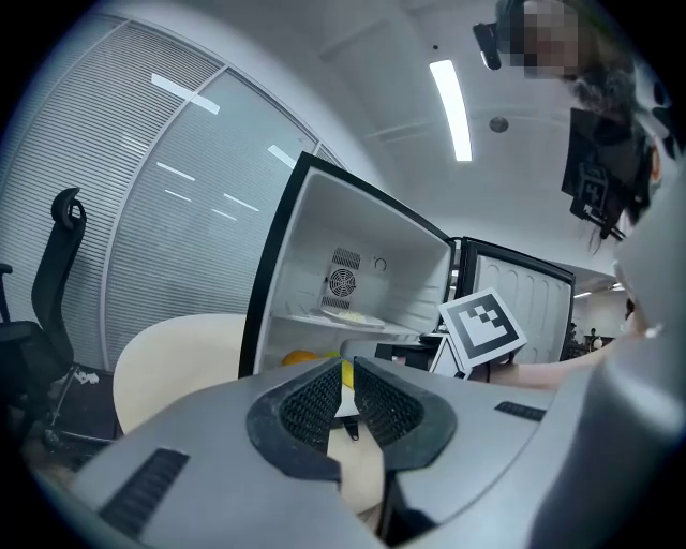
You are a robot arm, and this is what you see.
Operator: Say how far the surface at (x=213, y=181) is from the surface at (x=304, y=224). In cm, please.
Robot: 95.6 centimetres
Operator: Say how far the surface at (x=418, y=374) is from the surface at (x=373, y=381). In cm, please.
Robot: 2.5 centimetres
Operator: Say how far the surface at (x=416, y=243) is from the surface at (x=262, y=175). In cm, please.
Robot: 121.8 centimetres
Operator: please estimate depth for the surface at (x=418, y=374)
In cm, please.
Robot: 7.5 centimetres
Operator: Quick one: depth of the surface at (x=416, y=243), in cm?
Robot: 39.3 centimetres
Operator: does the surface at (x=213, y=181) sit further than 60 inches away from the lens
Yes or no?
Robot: no
